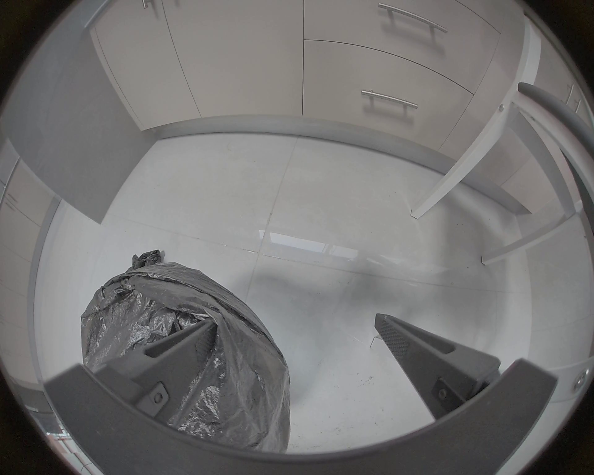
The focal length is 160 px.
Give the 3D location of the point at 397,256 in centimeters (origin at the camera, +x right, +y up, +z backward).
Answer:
(25.7, -4.8, -36.8)

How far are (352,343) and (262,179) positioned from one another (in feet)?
1.60

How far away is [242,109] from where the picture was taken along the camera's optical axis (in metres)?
0.42

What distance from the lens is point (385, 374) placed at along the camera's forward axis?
26.2cm

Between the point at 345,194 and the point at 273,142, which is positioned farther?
the point at 273,142

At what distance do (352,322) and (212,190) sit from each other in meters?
0.52

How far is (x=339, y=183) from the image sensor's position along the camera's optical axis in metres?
0.45

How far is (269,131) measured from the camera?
0.55 metres

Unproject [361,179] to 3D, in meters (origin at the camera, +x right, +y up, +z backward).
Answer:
(0.202, 0.180, -0.461)

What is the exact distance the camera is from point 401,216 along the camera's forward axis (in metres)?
0.41

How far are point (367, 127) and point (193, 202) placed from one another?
0.58 metres

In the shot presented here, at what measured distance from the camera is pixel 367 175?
0.47 m

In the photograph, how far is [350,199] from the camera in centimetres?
43.2

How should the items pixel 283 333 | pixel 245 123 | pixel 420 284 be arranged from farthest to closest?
pixel 245 123 > pixel 420 284 > pixel 283 333

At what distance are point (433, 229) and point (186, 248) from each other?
713mm

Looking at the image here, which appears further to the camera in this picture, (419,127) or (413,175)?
(413,175)

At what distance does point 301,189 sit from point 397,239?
29.8 cm

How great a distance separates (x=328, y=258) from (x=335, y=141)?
447 millimetres

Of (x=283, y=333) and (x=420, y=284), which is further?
(x=420, y=284)

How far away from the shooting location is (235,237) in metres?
0.39

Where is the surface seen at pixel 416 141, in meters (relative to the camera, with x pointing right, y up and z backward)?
(0.377, 0.303, -0.381)

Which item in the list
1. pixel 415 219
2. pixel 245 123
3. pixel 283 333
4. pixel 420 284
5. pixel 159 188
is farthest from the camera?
pixel 245 123

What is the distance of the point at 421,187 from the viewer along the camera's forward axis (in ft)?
1.50
